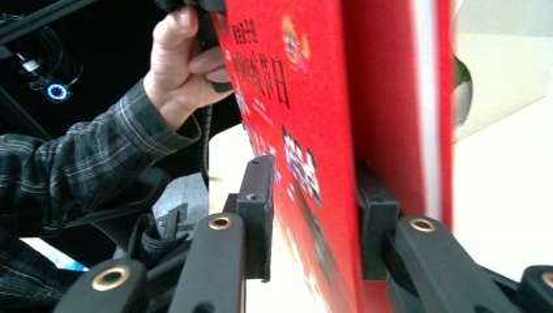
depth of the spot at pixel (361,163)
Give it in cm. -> 10.6
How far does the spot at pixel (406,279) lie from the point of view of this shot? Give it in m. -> 0.067
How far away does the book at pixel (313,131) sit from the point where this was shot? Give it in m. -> 0.083
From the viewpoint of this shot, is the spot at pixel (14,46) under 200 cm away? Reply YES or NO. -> YES
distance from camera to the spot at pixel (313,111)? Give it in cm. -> 7.8
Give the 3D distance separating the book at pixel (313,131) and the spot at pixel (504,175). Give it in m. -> 0.287
